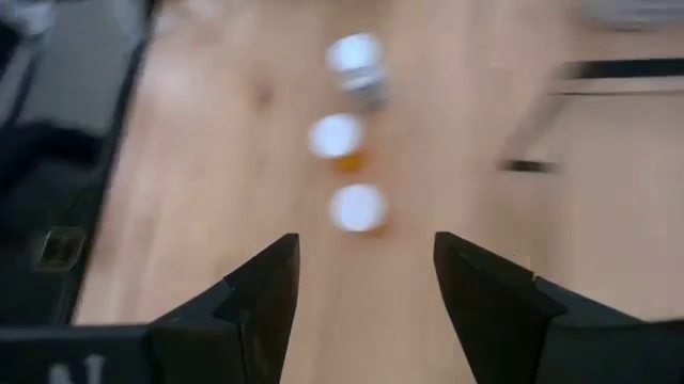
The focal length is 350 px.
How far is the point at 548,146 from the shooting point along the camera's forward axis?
351mm

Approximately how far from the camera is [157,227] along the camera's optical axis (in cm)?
44.5

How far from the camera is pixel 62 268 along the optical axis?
0.441 m

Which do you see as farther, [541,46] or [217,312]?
[541,46]

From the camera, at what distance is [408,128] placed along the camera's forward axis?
393 millimetres

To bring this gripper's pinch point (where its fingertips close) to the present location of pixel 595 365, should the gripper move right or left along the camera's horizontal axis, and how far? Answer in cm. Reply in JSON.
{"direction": "right", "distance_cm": 2.8}

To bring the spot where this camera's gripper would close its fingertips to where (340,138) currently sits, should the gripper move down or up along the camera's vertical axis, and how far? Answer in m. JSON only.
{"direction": "up", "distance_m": 0.072}

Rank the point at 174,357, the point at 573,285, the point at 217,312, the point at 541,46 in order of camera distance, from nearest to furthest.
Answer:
the point at 174,357
the point at 217,312
the point at 573,285
the point at 541,46

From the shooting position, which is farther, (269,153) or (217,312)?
(269,153)

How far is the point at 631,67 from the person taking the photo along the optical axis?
182mm

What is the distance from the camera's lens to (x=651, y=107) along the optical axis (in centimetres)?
33.8

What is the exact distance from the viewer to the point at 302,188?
0.405 m

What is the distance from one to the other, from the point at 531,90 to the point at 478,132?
74mm

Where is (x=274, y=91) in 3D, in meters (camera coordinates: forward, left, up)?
(0.451, 0.086, 0.133)

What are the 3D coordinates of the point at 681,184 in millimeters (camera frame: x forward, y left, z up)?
(313, -310, 8)

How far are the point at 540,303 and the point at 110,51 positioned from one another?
680 mm

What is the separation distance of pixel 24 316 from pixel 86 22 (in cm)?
47.3

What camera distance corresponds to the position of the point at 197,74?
19.47 inches

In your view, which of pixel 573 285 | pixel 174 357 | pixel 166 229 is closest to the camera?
pixel 174 357

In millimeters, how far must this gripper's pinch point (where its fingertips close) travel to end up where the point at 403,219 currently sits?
263

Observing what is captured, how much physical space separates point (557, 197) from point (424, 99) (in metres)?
0.171

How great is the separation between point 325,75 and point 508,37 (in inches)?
8.55

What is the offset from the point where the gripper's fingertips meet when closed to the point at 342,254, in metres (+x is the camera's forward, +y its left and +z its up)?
(0.263, 0.008, -0.047)

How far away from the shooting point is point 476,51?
0.397m

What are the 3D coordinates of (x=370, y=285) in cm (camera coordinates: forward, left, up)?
(35.5, -3.0, -9.4)

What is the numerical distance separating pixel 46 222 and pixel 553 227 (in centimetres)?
60.9
